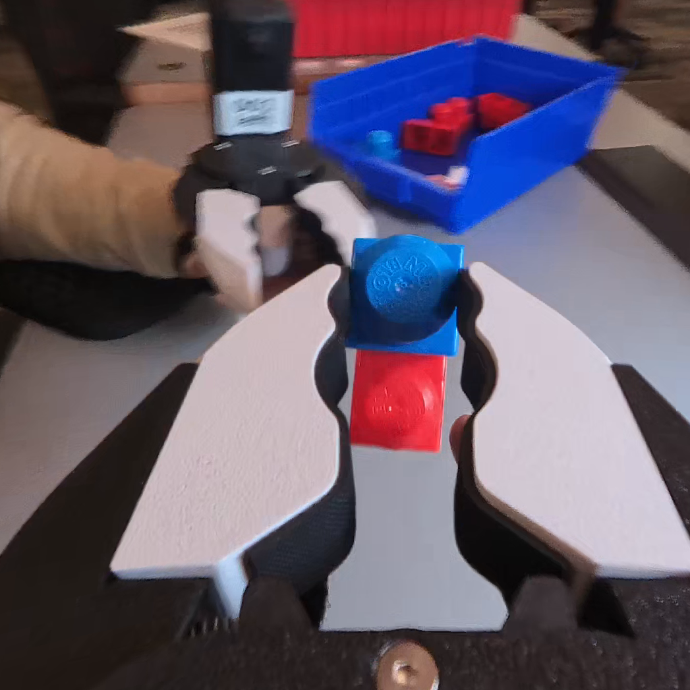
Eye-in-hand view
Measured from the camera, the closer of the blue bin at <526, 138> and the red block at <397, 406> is the red block.
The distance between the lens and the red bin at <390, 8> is 0.80 m.
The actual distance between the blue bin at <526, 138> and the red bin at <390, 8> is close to 0.47 m.
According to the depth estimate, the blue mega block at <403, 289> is 0.13 m from the camera.
